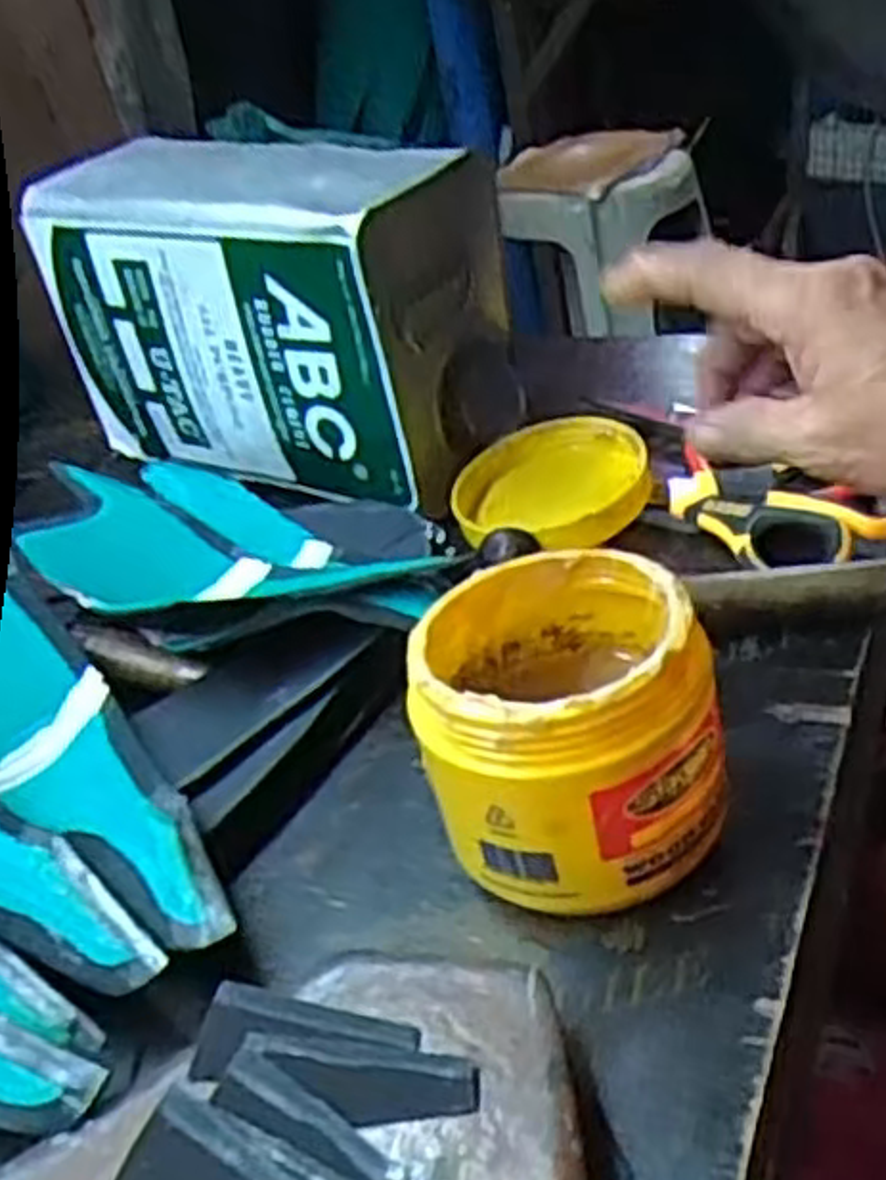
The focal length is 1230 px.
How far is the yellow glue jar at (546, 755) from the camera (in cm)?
39.8
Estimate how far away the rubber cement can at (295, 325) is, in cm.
63.8
